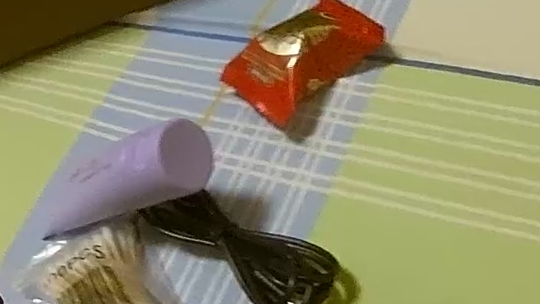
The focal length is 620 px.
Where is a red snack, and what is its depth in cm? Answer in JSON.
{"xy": [300, 56], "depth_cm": 27.3}
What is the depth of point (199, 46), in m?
0.33
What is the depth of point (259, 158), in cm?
27.8
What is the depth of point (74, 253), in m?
0.25
